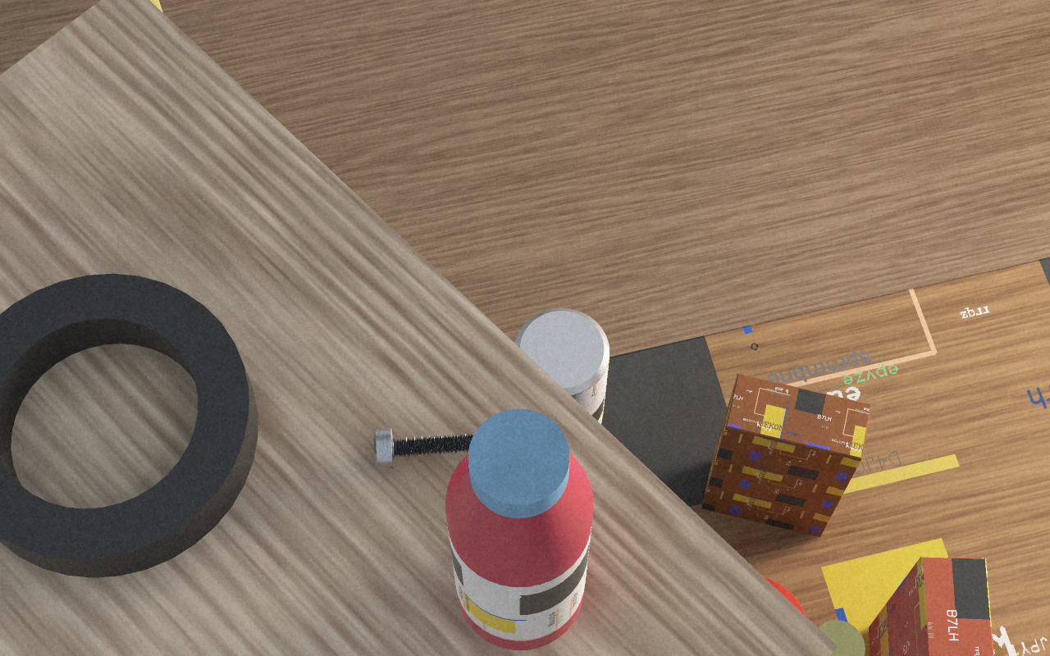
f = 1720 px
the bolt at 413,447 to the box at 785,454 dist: 0.521 m.
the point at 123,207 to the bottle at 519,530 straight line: 0.268 m.
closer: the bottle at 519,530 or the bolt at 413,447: The bottle.
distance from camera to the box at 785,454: 1.122 m.
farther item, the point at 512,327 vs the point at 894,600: The point at 512,327.
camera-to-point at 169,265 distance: 0.691 m.
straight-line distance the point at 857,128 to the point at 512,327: 0.506 m.
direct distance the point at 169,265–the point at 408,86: 1.489 m.
